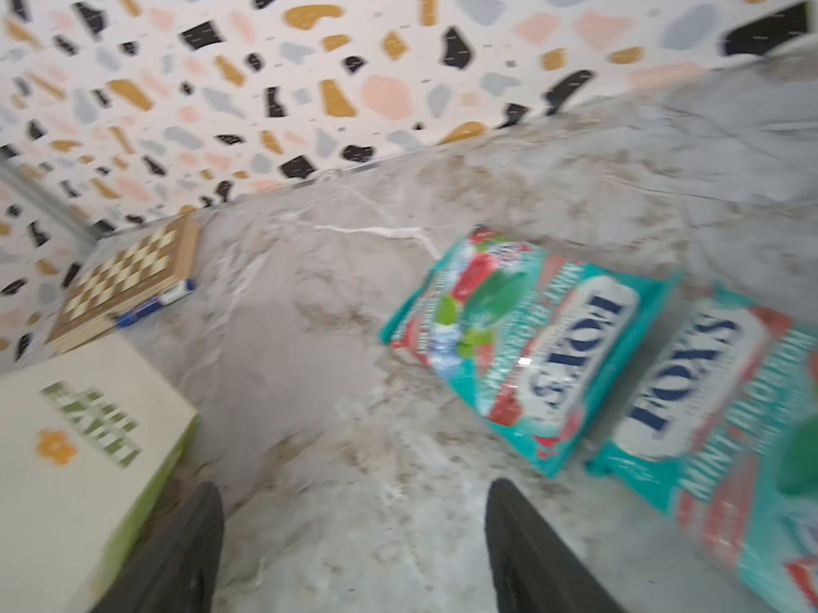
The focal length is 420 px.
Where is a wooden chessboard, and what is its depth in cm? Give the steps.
Location: (153, 265)
Endpoints: (51, 330), (197, 240)
Span in pixels = sqrt((197 - 51)^2 + (330 - 240)^2) = 172 px
Actual span ≈ 25.2 cm
Depth = focal length * actual span / span in pixels = 420 * 25.2 / 172 = 61.5 cm
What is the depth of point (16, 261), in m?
0.765
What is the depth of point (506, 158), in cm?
41.4
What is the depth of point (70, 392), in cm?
29.2
